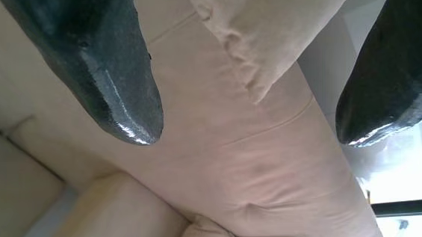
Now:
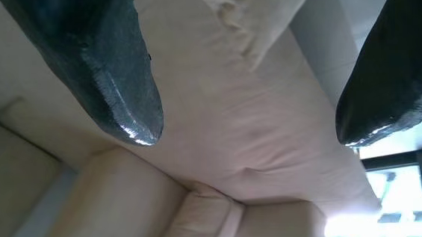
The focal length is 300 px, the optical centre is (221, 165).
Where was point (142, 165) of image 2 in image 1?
[143, 192]
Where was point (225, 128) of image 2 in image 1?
[229, 161]
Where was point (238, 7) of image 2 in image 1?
[244, 39]
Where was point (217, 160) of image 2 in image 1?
[220, 193]
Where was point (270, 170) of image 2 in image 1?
[274, 207]
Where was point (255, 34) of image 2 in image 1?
[259, 66]
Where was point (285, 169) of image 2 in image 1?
[290, 208]
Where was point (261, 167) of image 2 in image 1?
[264, 203]
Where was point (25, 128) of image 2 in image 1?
[33, 147]
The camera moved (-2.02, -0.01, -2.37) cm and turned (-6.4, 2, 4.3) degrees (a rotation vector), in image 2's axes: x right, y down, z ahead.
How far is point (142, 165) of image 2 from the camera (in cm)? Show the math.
Match in image 1: (143, 192)
Lens distortion: small
Without the rotation = (143, 192) rotated by (6.4, -2, -4.3) degrees = (133, 165)
Shift in x = 133 - 142 = -9 px, too small to triangulate
Estimated depth ≈ 97.6 cm
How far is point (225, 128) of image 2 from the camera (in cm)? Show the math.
Match in image 1: (229, 161)
Lens distortion: small
Without the rotation = (229, 161) rotated by (6.4, -2, -4.3) degrees = (217, 127)
Shift in x = 217 - 225 = -8 px, too small to triangulate
Estimated depth ≈ 80.3 cm
